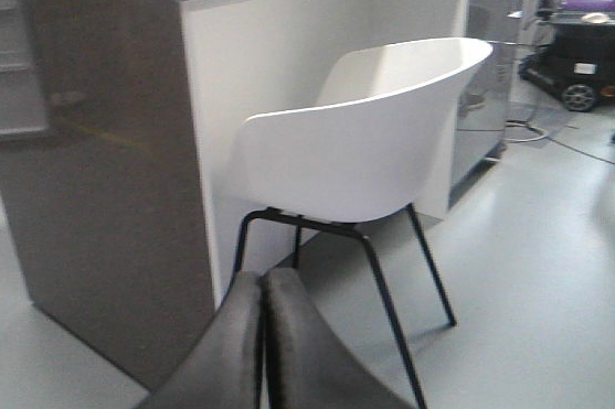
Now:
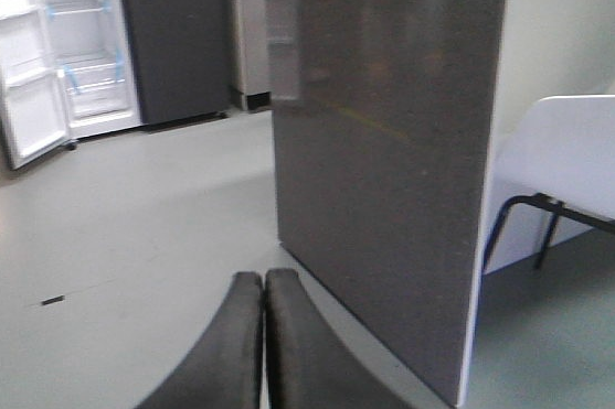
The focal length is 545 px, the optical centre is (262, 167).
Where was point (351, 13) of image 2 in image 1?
[42, 43]
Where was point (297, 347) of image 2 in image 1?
on the gripper
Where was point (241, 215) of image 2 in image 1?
out of view
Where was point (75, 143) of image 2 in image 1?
out of view
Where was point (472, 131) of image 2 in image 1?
[182, 162]
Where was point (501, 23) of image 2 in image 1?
[183, 49]
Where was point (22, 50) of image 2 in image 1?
out of view
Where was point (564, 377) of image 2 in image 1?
hidden
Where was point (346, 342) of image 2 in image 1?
[111, 402]
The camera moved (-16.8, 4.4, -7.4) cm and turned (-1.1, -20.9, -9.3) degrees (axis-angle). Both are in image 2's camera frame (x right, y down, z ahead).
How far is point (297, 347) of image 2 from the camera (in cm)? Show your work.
In image 1: it moves with the camera, so can't triangulate
Depth ≈ 8.4 cm
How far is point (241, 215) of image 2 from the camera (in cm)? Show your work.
In image 1: out of view, so can't triangulate
Depth ≈ 201.1 cm
